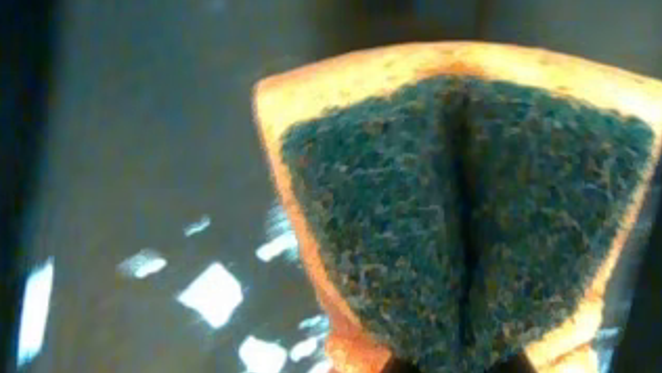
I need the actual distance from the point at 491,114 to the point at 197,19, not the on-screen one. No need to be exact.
Straight-line distance, the point at 491,114 to the point at 197,19: 12 centimetres.
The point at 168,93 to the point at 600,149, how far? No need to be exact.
The straight-line distance between the point at 168,93 and the point at 600,149 is 13 centimetres.
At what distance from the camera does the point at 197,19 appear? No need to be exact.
The distance between the camera and the point at 197,19 comes out to 19 centimetres.
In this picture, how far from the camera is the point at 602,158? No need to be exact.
The point at 602,158 is at a depth of 9 centimetres.
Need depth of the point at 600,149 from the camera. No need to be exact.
In camera coordinates, the point at 600,149 has a depth of 9 centimetres.
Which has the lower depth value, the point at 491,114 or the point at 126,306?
Between the point at 491,114 and the point at 126,306, the lens is nearest to the point at 491,114.
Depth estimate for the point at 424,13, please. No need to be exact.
Seen from the camera, the point at 424,13 lies at a depth of 18 centimetres.
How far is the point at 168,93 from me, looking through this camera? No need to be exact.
The point at 168,93 is at a depth of 19 centimetres.
